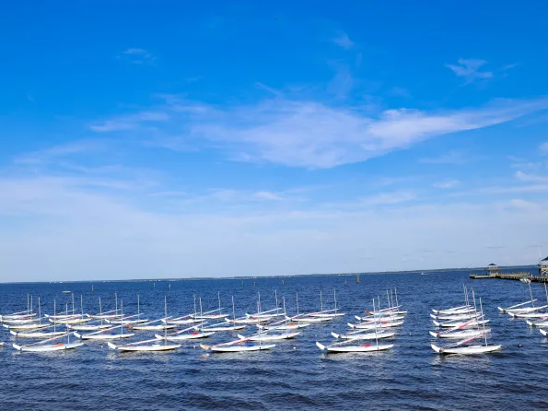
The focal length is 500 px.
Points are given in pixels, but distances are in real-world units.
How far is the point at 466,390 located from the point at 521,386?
5.03 meters

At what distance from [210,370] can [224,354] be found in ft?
29.6

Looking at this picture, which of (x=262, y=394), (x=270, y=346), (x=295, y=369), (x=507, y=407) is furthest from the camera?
(x=270, y=346)

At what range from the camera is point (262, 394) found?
45665 millimetres

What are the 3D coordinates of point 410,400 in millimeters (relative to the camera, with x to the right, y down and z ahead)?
(11533, 16537, 41938)

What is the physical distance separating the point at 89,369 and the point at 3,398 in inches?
494

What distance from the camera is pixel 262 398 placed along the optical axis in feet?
146

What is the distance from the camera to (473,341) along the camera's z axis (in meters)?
66.2

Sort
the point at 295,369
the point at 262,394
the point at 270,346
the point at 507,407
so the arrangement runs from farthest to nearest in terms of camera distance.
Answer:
the point at 270,346
the point at 295,369
the point at 262,394
the point at 507,407

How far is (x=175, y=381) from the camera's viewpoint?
51.9m

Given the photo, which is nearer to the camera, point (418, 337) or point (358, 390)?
point (358, 390)

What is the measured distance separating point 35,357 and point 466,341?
187ft

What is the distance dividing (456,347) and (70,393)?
4366 centimetres

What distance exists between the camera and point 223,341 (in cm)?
7725

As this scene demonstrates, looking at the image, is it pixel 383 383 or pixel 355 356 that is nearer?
pixel 383 383

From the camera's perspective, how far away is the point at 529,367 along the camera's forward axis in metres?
51.0

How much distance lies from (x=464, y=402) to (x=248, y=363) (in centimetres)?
2688

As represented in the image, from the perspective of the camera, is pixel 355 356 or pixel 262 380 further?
pixel 355 356

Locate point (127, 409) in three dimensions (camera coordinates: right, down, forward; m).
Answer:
(-12.66, 17.69, 42.86)

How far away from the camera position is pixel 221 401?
44.2m

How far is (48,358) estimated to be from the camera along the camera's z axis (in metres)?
67.7

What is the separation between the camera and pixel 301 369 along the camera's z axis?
54.8 m

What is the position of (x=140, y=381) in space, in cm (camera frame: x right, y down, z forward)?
(-1424, 1877, 5286)
